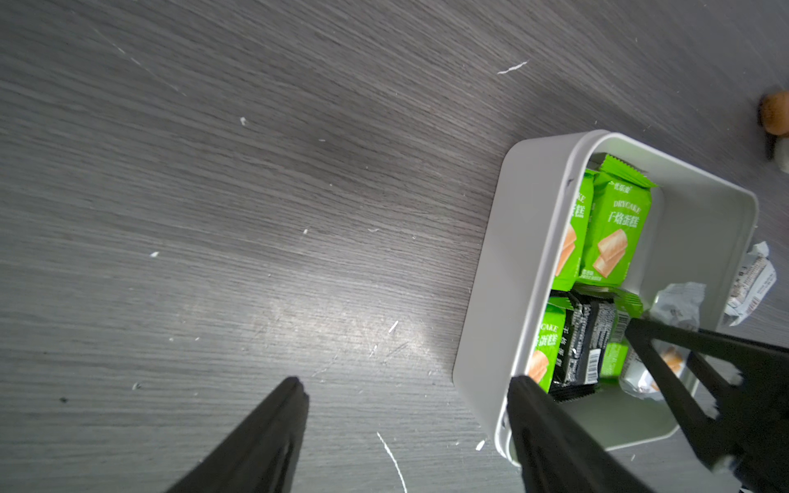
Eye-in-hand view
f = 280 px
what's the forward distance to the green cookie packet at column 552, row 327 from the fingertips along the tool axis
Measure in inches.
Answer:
Approximately 2.9 inches.
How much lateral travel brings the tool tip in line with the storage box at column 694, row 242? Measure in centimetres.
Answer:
Right 24.1 centimetres.
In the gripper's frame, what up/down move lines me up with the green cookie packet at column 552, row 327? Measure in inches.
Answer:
Down 1.6 inches.
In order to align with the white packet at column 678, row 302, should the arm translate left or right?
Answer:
Right.
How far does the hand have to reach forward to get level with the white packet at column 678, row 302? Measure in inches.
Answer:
Approximately 3.8 inches.
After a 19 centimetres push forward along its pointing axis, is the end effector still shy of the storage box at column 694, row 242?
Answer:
No.
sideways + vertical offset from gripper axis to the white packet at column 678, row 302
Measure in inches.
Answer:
Right 8.0 inches; down 1.6 inches.
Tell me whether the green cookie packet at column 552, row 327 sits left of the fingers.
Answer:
No.
